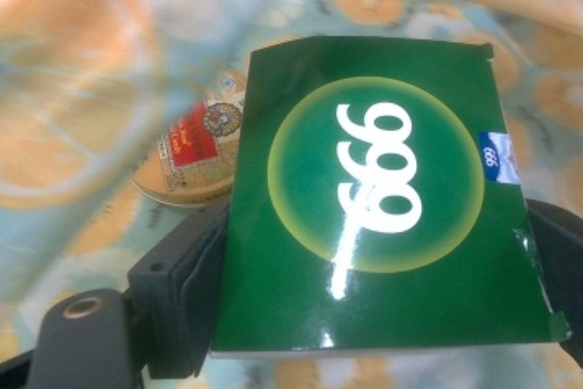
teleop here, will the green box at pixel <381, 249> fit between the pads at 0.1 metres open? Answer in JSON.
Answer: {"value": true}
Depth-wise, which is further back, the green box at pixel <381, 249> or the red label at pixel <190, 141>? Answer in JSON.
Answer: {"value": "red label"}
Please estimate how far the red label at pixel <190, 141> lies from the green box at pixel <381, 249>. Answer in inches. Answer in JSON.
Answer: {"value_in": 5.3}
